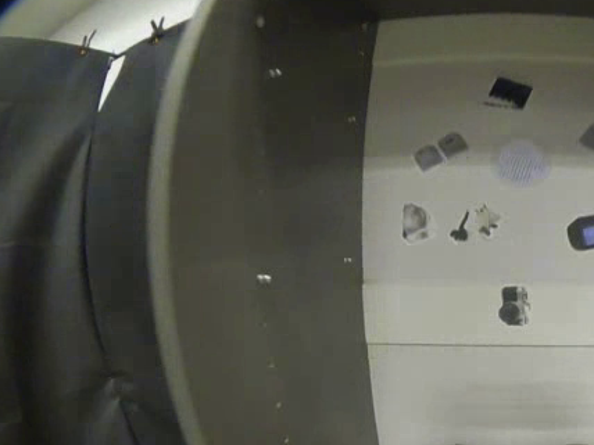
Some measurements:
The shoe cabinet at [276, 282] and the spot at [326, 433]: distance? Approximately 164 millimetres.
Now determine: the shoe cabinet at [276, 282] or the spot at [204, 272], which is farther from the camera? The shoe cabinet at [276, 282].
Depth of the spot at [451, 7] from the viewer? Approximately 475 millimetres.
